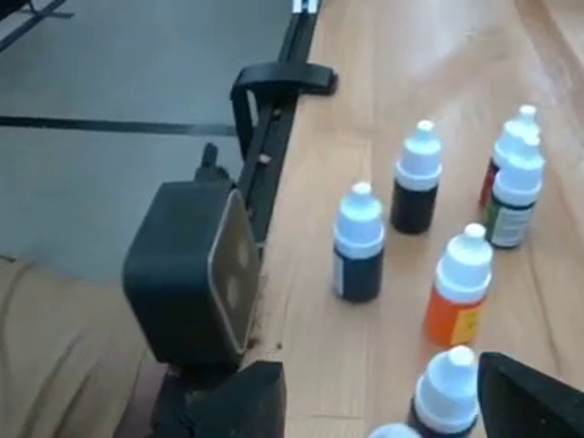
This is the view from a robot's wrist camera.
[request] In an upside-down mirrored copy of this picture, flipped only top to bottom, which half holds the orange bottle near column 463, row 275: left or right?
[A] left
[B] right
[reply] B
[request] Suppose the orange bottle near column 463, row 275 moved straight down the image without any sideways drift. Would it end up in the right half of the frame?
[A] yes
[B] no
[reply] A
